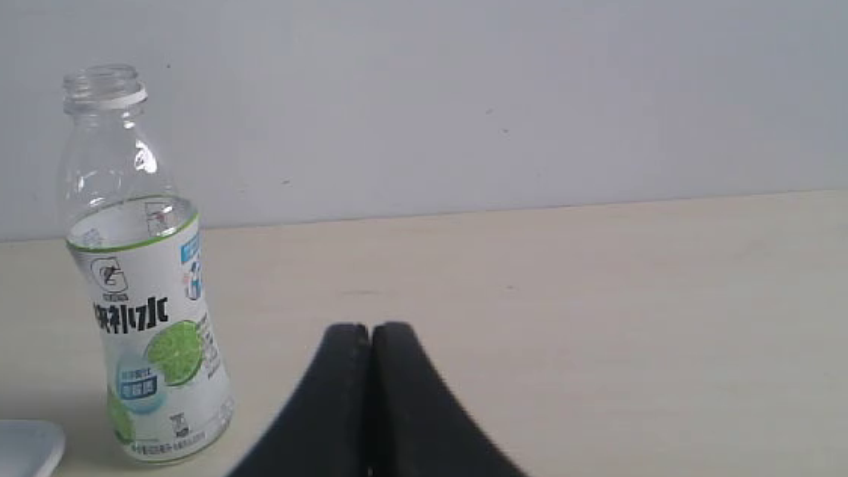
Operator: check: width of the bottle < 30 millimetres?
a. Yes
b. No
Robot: b
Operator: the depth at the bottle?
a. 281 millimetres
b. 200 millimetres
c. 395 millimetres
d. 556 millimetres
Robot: c
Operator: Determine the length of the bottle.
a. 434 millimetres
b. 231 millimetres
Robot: b
